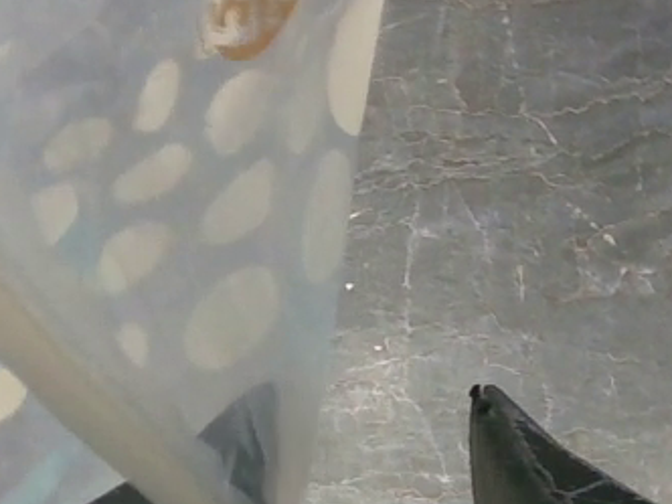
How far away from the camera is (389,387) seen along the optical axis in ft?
0.99

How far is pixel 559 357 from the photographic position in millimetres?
274

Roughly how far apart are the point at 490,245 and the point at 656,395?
77mm

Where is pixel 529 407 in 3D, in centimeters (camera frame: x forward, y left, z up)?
(28.1, -7.0, -5.7)

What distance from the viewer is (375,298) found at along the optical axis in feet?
0.98

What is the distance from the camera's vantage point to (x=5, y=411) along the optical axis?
0.39m

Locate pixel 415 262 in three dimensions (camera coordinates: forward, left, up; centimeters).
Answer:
(29.0, -3.0, -0.4)

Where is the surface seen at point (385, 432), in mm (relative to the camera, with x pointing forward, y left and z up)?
(305, -20, -71)

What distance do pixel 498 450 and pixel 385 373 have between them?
18.1 centimetres

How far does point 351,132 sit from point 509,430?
191 millimetres

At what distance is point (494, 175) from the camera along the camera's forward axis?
27.4cm

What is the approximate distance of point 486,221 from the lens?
277mm

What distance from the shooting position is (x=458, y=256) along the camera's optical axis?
0.930ft

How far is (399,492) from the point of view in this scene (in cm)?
30.7

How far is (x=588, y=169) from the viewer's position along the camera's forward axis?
26.1cm

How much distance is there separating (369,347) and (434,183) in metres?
0.07
